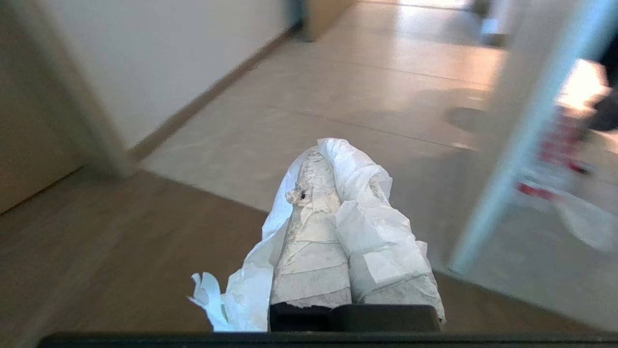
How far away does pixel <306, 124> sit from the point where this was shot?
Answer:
58.1 in
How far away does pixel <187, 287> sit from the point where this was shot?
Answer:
36.3 in
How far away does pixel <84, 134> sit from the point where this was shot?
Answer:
44.0 in
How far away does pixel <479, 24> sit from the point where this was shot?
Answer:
90.4 in
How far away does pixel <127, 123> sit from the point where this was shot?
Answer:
48.7 in
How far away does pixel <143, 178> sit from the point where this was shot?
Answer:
49.7 in
